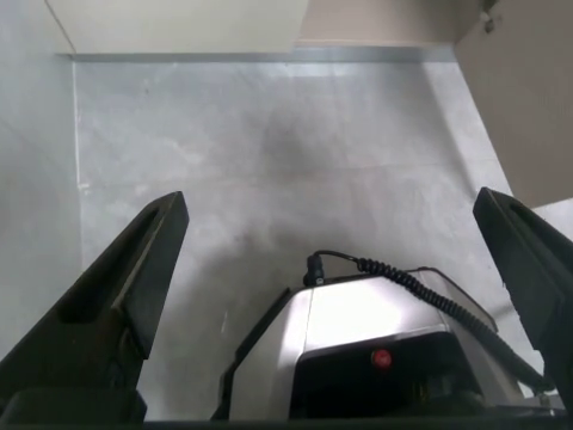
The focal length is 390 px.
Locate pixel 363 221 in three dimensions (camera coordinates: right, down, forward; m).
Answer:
(0.175, 0.015, 0.878)

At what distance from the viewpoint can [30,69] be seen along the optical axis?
2.097 ft

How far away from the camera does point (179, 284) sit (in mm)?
780

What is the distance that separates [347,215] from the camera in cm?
87.4

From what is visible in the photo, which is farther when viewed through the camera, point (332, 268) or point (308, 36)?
point (308, 36)

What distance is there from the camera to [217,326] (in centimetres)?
77.7

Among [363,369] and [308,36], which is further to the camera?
[308,36]

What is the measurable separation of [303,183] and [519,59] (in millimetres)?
490

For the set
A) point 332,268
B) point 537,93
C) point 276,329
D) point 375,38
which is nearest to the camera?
point 276,329

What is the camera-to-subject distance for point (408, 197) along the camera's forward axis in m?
0.912

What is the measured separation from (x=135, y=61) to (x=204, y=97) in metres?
0.162

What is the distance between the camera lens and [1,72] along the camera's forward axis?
55.9cm

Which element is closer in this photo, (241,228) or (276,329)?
(276,329)

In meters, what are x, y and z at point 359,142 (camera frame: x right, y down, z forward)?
(0.174, -0.171, 0.915)

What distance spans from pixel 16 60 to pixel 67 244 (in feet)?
1.013

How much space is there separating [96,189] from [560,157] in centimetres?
88.7

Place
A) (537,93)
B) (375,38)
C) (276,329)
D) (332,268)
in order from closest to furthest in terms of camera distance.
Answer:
(276,329) → (332,268) → (537,93) → (375,38)

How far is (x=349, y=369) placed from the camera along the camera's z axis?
20.56 inches

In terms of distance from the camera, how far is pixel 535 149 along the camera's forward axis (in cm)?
73.4

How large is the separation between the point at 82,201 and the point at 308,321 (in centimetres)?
52.6

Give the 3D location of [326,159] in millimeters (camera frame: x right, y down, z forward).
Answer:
(92, -127, 890)

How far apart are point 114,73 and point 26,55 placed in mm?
214

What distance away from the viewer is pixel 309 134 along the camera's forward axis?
0.893m
